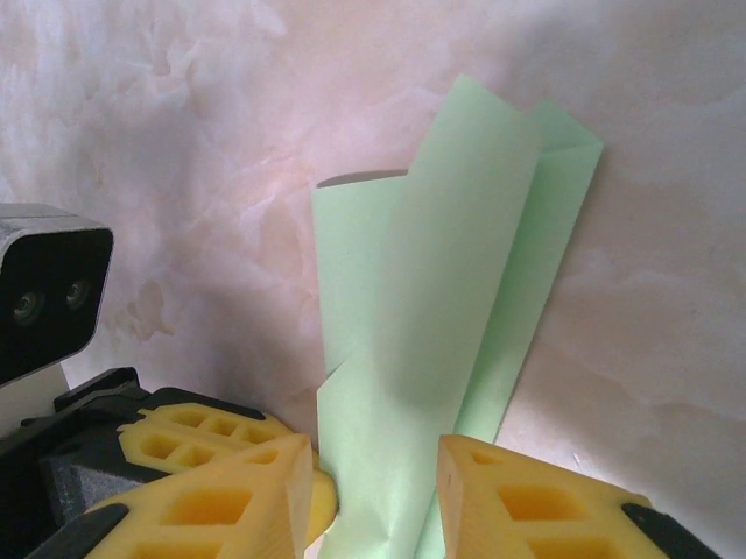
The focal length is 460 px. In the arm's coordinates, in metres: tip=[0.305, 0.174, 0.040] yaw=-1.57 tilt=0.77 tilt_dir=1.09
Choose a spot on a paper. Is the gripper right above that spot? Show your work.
Paper: pixel (441, 255)
Going straight down, the gripper lands at: (451, 413)
Offset right in the picture ≈ -0.003 m
Offset up in the picture ≈ 0.040 m
Picture right, in the arm's axes = (cos(yaw), sin(yaw)) = (cos(-1.57), sin(-1.57)) = (0.001, -1.000)
Picture up, in the arm's axes = (-sin(yaw), cos(yaw)) = (1.000, 0.001)
Move = offset right × picture right + offset up × picture up = -0.003 × (0.001, -1.000) + 0.040 × (1.000, 0.001) = (0.040, 0.003) m
New position = tip + move = (0.305, 0.174) + (0.040, 0.003) = (0.345, 0.177) m
Length of the move = √(0.040² + 0.003²) = 0.040 m
Lined up (within 0.02 m)? 0.040 ≥ 0.02, so no
